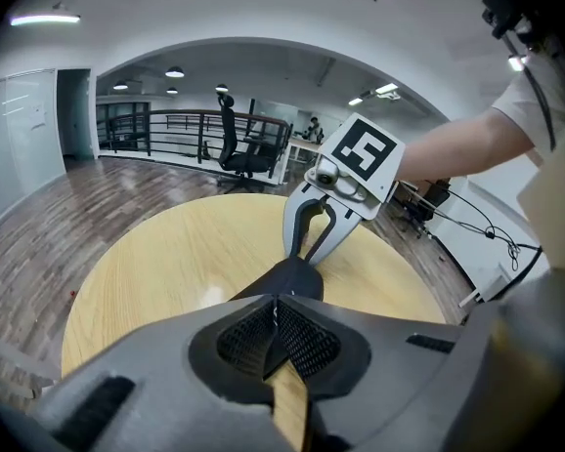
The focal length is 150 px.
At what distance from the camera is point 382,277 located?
0.802 feet

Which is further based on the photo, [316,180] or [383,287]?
[383,287]

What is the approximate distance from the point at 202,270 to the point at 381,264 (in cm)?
32.6

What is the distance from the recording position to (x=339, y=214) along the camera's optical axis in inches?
6.91

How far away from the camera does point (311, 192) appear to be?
189 mm

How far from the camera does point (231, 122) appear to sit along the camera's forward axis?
4.577 feet

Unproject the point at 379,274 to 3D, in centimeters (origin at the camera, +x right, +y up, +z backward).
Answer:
(18.5, -9.3, -24.8)

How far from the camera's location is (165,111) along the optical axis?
167.8cm

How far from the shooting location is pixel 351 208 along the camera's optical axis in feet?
0.56

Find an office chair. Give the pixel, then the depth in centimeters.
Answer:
(239, 158), 153.8 centimeters

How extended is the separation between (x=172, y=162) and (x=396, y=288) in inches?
121.42

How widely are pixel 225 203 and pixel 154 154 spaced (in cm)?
337.3

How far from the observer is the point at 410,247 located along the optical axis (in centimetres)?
193.4

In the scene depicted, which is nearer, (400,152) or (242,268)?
(400,152)

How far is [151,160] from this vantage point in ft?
6.78

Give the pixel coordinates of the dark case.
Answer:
(288, 279)

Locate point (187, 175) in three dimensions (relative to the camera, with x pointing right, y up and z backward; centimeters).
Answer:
(-145.4, 78.1, -194.6)

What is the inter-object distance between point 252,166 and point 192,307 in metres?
1.63

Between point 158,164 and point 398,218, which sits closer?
point 158,164
